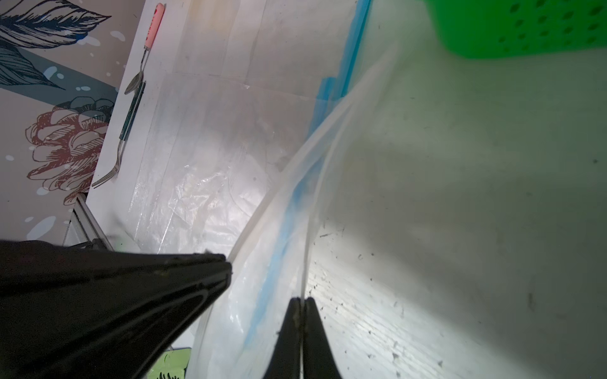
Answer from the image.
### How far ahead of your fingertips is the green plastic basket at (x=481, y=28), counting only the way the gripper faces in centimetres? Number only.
6.3

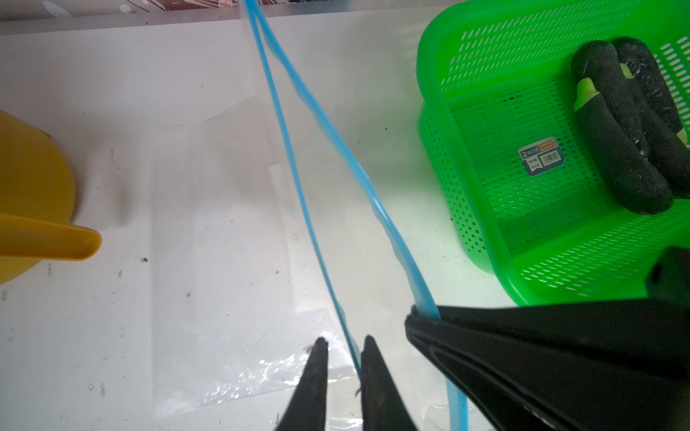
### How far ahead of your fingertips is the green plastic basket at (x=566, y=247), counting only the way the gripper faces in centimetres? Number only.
16.2

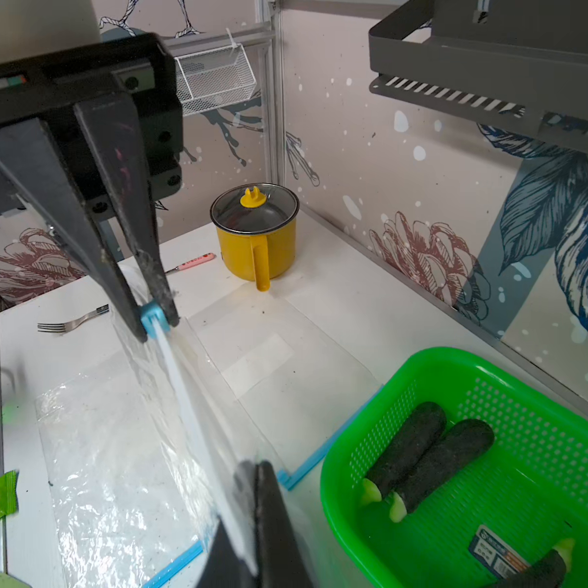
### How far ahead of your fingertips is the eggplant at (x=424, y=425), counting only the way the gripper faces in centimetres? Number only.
23.7

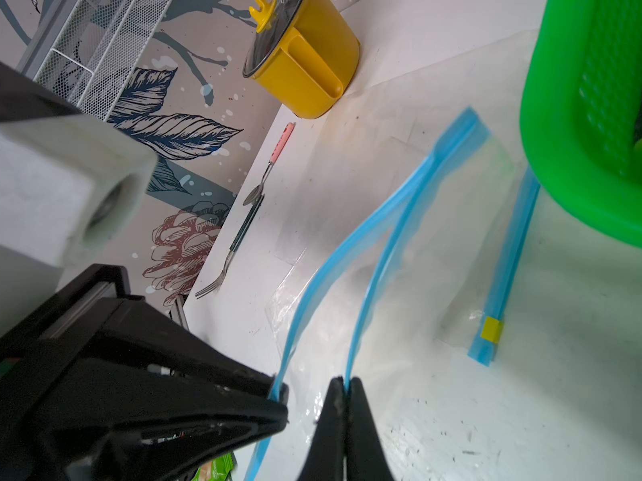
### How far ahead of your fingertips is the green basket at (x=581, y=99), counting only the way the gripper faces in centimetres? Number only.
7.0

